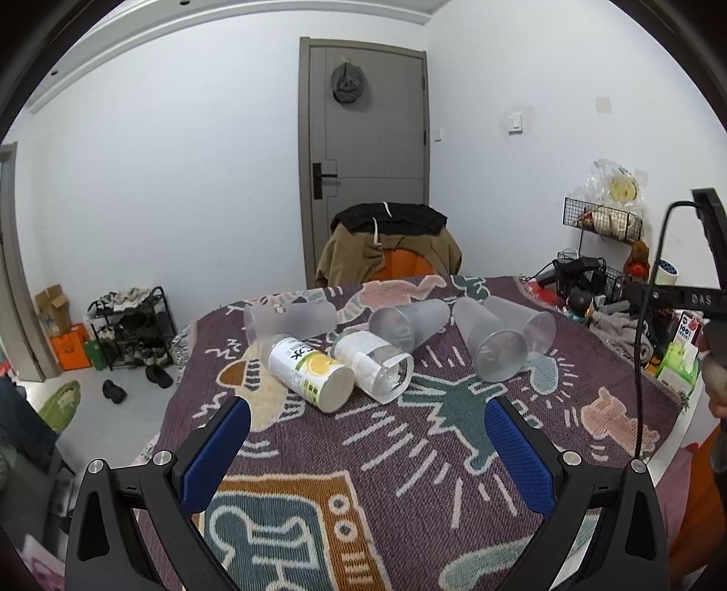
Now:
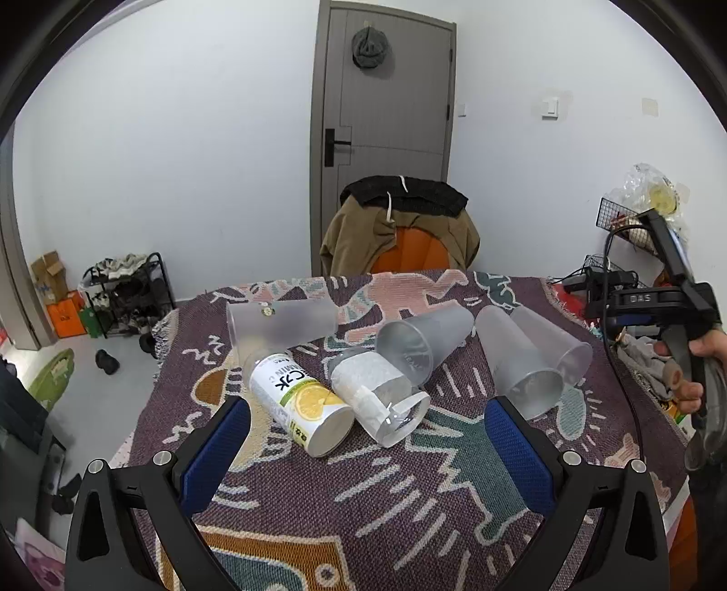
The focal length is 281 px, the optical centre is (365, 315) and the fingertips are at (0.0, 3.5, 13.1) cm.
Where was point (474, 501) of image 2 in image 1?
[460, 440]
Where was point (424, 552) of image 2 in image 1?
[421, 480]
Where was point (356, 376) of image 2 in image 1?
[354, 346]
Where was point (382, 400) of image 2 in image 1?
[374, 360]
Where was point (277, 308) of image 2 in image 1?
[287, 307]
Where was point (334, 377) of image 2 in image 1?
[336, 351]
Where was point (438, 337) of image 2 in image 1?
[419, 318]
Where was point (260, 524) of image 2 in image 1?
[280, 467]
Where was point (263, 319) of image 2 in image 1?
[276, 316]
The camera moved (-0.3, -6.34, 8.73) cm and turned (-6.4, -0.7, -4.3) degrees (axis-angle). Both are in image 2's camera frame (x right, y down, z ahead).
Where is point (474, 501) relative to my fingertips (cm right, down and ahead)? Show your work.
In image 1: (460, 440)
Lens distortion: too large to triangulate
Estimated depth ≈ 21.7 cm
Right of the camera ≈ 10.7 cm
Down from the camera ≈ 18.3 cm
Offset = (right, down, depth) - fingertips = (10.7, 18.3, 21.7) - (0.0, 3.5, 13.1) = (10.7, 14.8, 8.6) cm
Is that point where the fingertips would close? no
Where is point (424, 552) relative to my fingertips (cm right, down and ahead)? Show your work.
In image 1: (421, 480)
Lens distortion: too large to triangulate
Estimated depth ≈ 17.6 cm
Right of the camera ≈ 5.1 cm
Down from the camera ≈ 20.7 cm
Offset = (right, down, depth) - fingertips = (5.1, 20.7, 17.6) - (0.0, 3.5, 13.1) = (5.1, 17.2, 4.5) cm
Is that point where the fingertips would close? no
